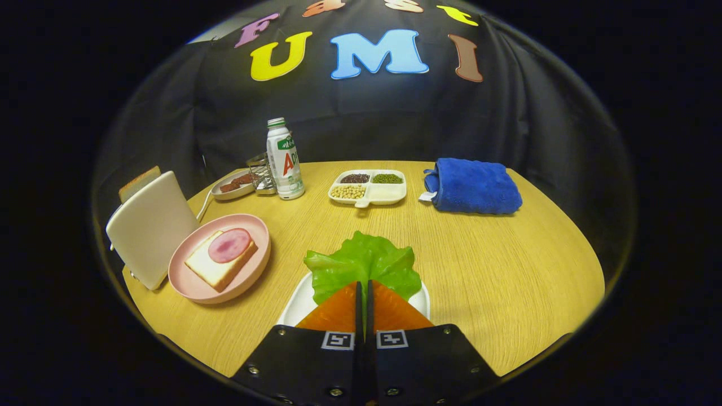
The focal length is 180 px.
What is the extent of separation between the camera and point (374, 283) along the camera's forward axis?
0.431 feet

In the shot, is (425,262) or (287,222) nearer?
(425,262)

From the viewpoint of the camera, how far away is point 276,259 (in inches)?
9.58

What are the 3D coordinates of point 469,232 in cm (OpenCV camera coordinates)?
(16.9, 4.2, 27.2)

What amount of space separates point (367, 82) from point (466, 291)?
72.2 cm

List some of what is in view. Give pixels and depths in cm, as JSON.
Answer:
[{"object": "ham-topped bread", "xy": [217, 265], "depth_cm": 18.1}]

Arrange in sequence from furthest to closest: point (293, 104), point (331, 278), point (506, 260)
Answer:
1. point (293, 104)
2. point (506, 260)
3. point (331, 278)

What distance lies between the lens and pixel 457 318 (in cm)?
14.9

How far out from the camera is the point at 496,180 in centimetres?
28.7

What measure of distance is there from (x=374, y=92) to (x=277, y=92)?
39.6 cm

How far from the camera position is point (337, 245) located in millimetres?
272

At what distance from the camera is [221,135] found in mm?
638

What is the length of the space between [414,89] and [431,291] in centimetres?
68.4

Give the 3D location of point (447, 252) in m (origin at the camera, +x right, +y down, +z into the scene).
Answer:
(0.114, 0.069, 0.240)

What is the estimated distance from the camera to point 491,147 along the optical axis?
1.954ft

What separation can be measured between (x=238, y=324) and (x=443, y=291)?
25.5cm

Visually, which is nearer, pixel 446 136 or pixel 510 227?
pixel 510 227

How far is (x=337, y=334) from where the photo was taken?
6.5 centimetres
